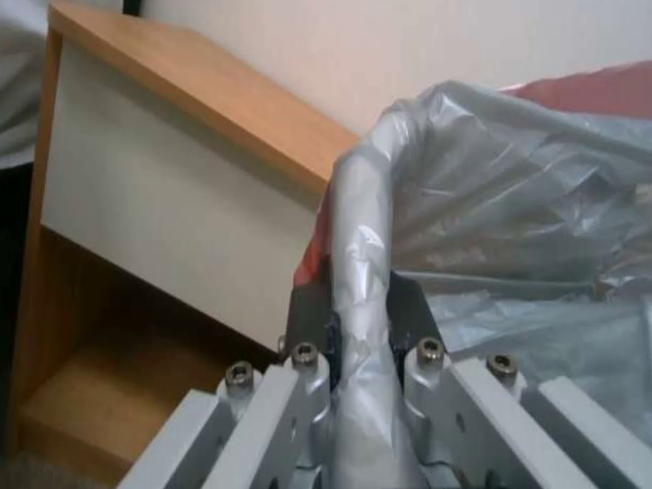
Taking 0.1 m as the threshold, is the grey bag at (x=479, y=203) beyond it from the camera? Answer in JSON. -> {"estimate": true}
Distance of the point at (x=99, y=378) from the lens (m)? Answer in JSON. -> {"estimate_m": 0.515}
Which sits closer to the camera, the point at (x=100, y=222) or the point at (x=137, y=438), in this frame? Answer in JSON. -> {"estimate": "point at (x=100, y=222)"}
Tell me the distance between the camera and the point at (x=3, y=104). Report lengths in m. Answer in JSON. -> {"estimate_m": 0.371}
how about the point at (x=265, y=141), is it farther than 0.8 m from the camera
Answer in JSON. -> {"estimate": false}
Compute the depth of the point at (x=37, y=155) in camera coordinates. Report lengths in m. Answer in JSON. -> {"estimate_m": 0.352}
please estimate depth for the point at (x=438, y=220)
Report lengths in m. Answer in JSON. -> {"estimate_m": 0.181}
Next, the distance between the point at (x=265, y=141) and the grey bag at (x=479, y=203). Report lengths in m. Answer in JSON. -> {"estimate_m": 0.216}
